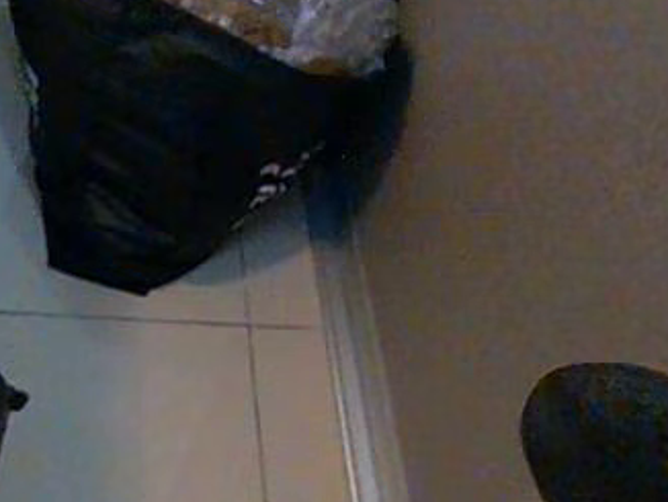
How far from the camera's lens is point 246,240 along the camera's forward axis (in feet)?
3.513

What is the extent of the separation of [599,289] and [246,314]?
48.7 centimetres

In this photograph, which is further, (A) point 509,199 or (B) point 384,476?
(B) point 384,476

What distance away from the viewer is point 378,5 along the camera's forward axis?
902mm

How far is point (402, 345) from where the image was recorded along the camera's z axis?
0.947 metres

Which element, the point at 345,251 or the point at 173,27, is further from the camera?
the point at 345,251

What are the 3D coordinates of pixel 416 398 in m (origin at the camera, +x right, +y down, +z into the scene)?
(0.088, 0.161, 0.908)

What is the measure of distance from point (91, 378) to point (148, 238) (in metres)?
0.176

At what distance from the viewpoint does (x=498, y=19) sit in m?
0.776

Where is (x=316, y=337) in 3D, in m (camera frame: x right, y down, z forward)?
(-0.023, 0.105, 1.007)

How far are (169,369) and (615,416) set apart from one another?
878 mm

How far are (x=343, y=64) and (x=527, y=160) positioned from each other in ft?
0.840

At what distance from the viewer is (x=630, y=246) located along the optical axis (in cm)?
59.1

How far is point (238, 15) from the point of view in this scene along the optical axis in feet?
2.760

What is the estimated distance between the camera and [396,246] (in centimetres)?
96.7

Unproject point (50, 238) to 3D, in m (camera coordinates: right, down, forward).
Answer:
(-0.342, -0.016, 0.969)

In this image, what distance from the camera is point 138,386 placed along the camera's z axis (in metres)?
0.907

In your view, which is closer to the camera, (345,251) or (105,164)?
(105,164)

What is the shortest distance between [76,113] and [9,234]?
20.5cm

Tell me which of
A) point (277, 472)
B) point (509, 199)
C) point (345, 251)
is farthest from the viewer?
point (345, 251)

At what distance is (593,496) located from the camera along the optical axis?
9.2 cm

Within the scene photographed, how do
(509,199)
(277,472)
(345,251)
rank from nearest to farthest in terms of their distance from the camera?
(509,199)
(277,472)
(345,251)

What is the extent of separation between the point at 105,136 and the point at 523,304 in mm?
464
